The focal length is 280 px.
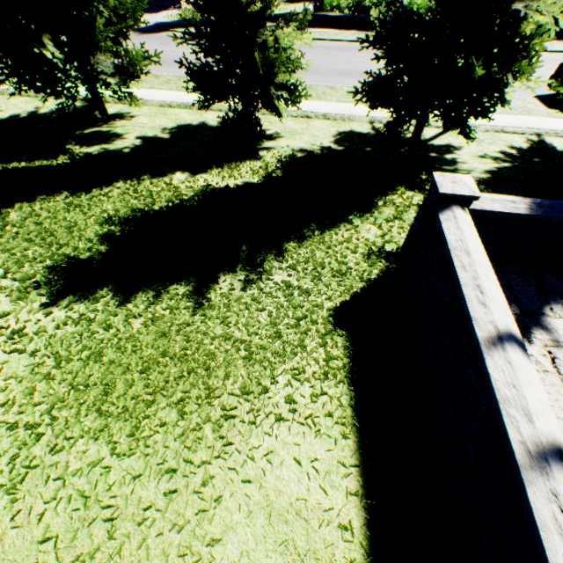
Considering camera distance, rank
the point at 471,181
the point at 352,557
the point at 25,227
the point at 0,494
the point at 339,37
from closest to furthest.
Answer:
the point at 352,557, the point at 0,494, the point at 471,181, the point at 25,227, the point at 339,37

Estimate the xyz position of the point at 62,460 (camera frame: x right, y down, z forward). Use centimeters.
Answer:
(-211, 173, 271)

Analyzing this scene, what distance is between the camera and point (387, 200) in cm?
649

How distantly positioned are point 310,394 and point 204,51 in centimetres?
1008

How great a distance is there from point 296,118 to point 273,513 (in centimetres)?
1147

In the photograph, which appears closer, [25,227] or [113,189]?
[25,227]

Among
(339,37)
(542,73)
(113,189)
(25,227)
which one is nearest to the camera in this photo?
(25,227)

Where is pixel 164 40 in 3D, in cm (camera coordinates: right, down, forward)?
(-733, -1513, 1770)

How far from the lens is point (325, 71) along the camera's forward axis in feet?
46.4

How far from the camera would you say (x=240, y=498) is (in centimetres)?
252

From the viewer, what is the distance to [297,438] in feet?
9.39

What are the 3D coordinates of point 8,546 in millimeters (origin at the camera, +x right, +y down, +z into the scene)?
(-2210, 2146, 2277)

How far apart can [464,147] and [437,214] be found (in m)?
7.94

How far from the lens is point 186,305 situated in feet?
13.4

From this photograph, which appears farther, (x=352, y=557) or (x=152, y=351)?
(x=152, y=351)

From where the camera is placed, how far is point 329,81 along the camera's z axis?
1326 cm

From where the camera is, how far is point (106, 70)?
846cm

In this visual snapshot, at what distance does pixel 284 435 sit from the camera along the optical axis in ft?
9.47

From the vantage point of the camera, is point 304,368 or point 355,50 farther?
point 355,50

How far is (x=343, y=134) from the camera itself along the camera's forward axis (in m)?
9.73

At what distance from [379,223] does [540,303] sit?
2926 mm

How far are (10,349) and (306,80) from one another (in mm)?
14957

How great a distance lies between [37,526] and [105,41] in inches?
424
